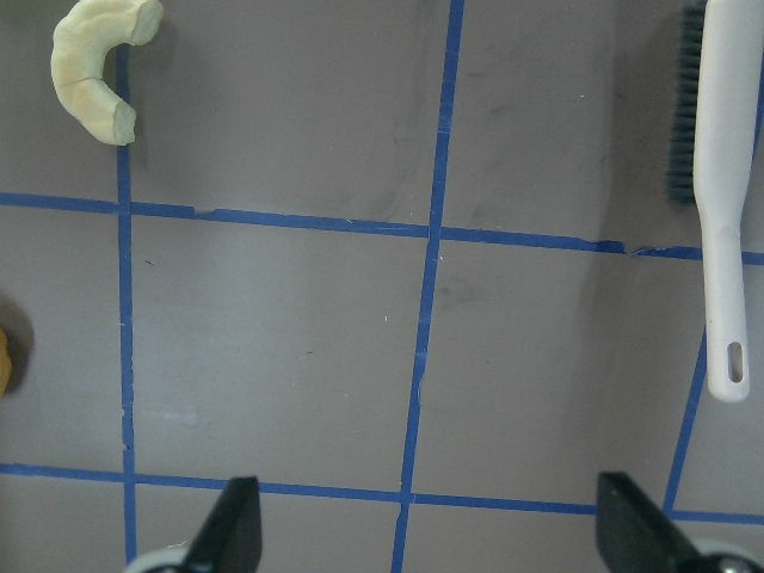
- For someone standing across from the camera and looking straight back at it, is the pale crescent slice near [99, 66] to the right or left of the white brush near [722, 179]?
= right
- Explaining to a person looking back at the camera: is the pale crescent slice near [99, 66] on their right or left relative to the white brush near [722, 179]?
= right
